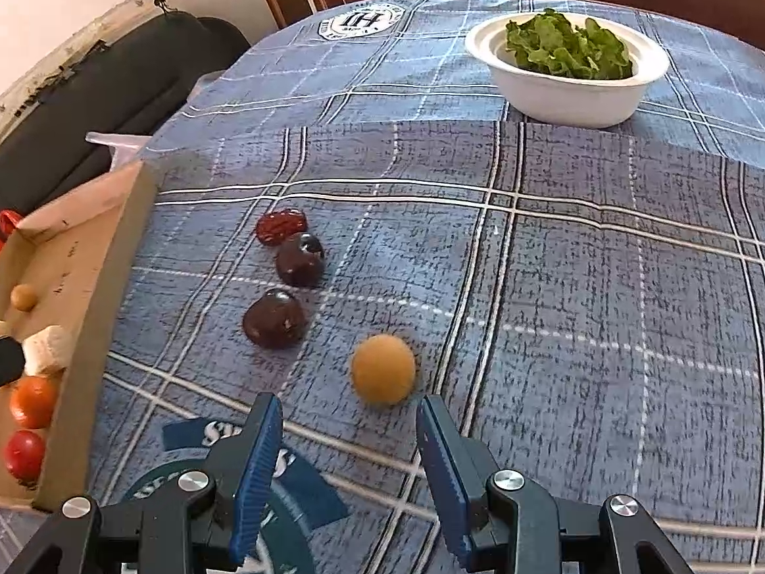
toward the wrinkled red date, the camera-relative depth direction for the tan round fruit at pixel column 383, row 368: farther
Compared with the tan round fruit at pixel column 383, row 368, the cardboard tray at pixel column 116, row 268 sits to the left in the photo.
To place the cardboard tray at pixel column 116, row 268 at the wrinkled red date, the robot would have to move it horizontally to the right in the image.
toward the tan round fruit at pixel column 383, row 368, the camera-relative depth direction for the cardboard tray at pixel column 116, row 268: closer
